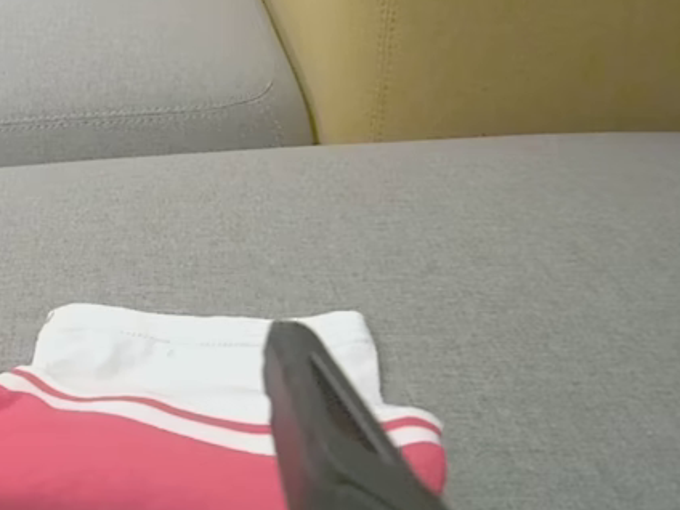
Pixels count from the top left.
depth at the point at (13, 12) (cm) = 75.5
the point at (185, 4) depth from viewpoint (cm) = 82.1
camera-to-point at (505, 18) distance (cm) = 60.3
